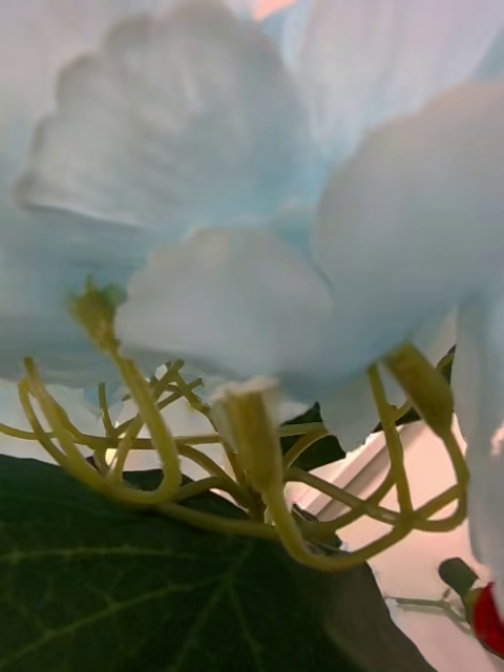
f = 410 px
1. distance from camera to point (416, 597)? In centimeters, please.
Approximately 43.2 centimeters
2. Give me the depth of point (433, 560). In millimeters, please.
Approximately 447 millimeters
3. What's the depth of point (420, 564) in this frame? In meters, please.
Approximately 0.454 meters
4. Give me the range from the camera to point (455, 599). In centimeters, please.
Approximately 40.0 centimeters
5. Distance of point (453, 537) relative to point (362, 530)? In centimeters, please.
Approximately 13.4 centimeters
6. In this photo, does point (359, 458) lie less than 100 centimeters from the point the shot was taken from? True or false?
True
